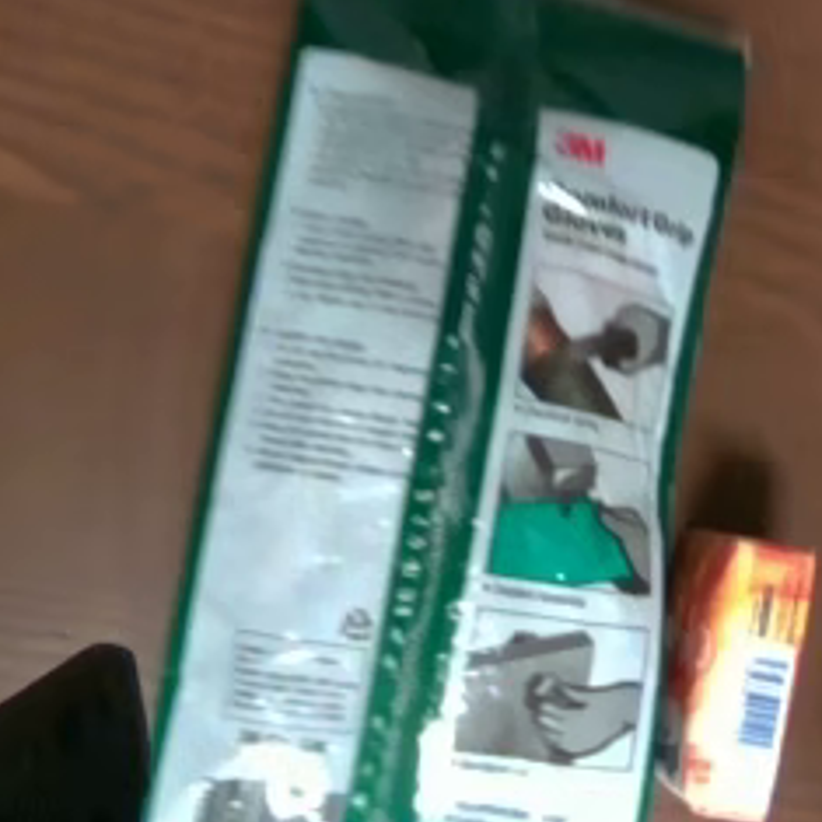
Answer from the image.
Before the grasp: does the small orange box fit within a 0.78 inches grip aperture?
1. Yes
2. No
2.

Estimate the actual length of the small orange box.
1. 3.0 inches
2. 13.3 inches
3. 28.0 inches
4. 6.3 inches
1.

please estimate depth for the small orange box
1. 12.4 inches
2. 21.8 inches
1.

